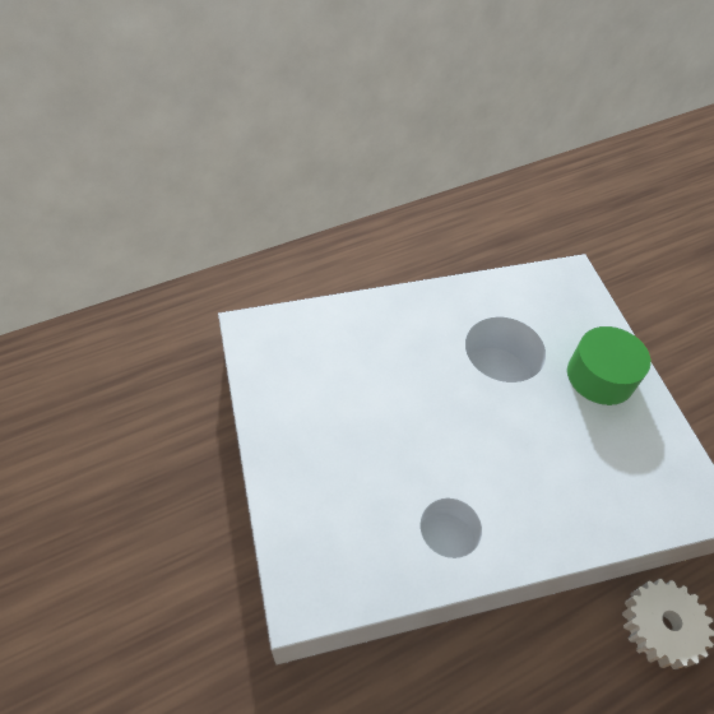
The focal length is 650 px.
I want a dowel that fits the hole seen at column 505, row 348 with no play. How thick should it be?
4.1cm
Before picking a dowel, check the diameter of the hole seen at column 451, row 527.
2.6cm
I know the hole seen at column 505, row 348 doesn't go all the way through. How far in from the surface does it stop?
2.8cm
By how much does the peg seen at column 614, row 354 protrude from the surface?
1.9cm
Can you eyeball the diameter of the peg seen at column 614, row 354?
3.4cm
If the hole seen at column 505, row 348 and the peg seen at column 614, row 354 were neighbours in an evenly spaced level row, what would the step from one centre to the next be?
4.8cm
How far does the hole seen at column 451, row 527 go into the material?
1.8cm
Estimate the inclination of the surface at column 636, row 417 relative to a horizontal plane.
0 deg
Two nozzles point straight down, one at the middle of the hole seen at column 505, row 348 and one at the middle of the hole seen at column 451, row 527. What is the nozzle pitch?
10.1cm
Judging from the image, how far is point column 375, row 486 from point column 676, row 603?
13.9cm
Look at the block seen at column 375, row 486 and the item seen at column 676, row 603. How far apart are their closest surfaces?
0.6cm
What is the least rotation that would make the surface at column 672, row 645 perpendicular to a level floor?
90 deg
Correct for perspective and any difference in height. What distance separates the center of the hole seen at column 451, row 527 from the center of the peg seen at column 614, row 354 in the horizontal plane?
11.3cm
